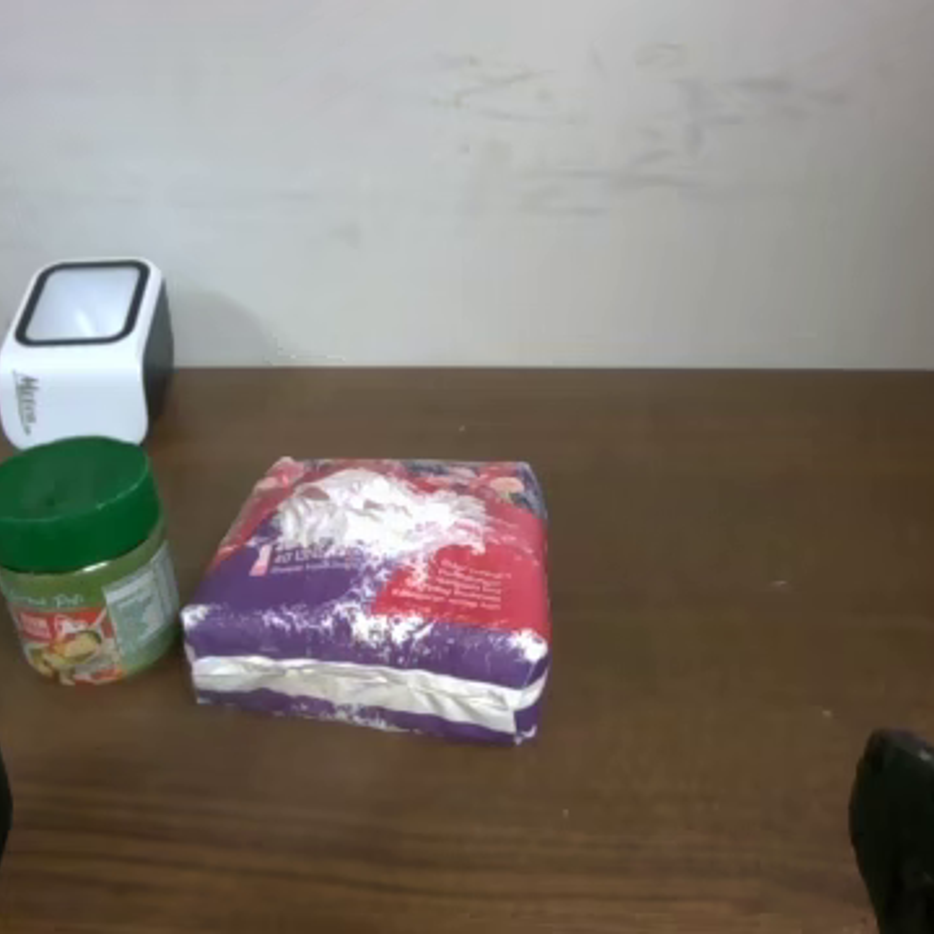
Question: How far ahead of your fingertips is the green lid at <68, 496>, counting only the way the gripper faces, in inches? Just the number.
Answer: 8.1

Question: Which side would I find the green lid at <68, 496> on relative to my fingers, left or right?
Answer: left

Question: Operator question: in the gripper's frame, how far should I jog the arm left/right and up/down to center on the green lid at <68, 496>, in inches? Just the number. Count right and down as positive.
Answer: [-5.2, 2.7]

